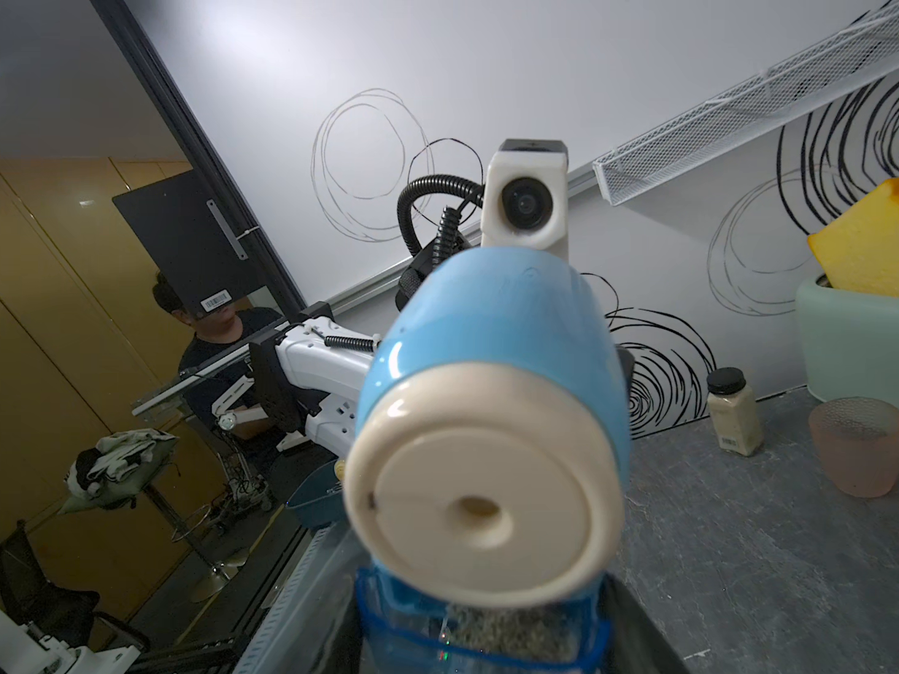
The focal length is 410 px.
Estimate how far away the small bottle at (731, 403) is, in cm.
51.4
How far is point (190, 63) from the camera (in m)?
0.609
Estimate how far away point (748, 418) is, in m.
0.528
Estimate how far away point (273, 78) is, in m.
0.604
